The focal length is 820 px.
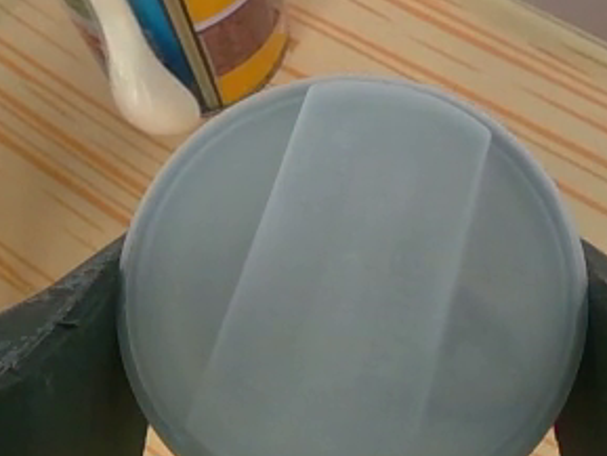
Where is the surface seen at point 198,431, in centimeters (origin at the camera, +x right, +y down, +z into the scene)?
(-1.4, 2.6, 11.2)

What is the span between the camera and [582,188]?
0.795 feet

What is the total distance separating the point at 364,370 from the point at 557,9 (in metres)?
0.451

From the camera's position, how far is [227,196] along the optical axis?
0.119 m

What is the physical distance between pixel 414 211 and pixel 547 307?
23 millimetres

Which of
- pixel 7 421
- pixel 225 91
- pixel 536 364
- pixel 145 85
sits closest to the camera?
pixel 7 421

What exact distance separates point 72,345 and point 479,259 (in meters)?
0.054

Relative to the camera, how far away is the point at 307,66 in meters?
0.270

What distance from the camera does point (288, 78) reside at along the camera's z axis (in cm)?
27.0

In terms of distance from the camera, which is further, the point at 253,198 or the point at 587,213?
the point at 587,213

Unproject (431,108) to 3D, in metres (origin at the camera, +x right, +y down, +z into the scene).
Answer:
(0.019, -0.018, 0.118)

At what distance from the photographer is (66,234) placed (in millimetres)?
256

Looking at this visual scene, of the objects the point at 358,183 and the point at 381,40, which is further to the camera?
the point at 381,40

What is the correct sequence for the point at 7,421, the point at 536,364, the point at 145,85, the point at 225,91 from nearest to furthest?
1. the point at 7,421
2. the point at 536,364
3. the point at 145,85
4. the point at 225,91

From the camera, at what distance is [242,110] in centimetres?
12.2

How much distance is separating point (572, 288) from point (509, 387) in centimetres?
1.6

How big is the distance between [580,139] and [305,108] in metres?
0.155

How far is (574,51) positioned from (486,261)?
170 mm

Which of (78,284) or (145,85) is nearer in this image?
(78,284)

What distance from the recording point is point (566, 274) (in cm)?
11.3

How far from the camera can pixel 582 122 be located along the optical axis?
250 mm

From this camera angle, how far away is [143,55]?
0.714 feet

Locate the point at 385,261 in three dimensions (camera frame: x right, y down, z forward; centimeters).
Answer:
(1.1, 0.4, 11.4)
